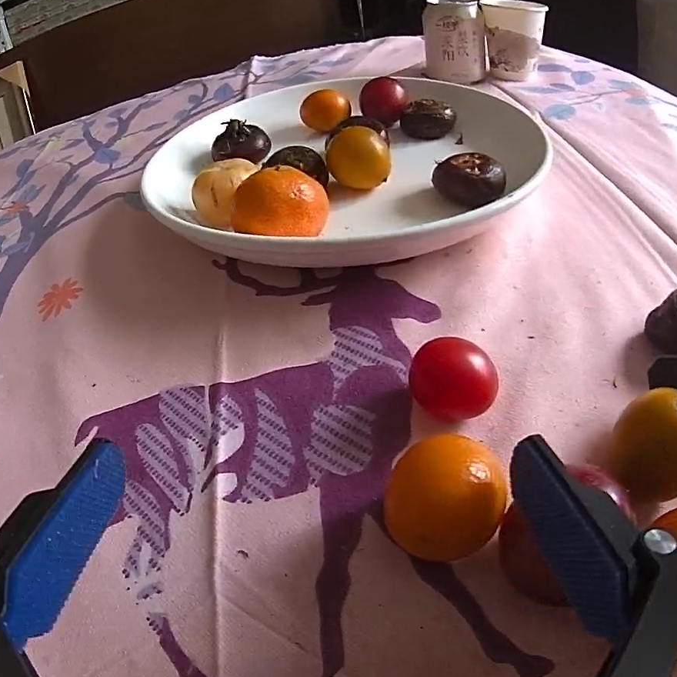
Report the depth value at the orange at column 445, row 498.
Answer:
4.4 inches
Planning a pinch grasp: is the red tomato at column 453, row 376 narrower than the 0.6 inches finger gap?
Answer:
no
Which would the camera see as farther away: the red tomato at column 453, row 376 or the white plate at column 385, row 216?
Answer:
the white plate
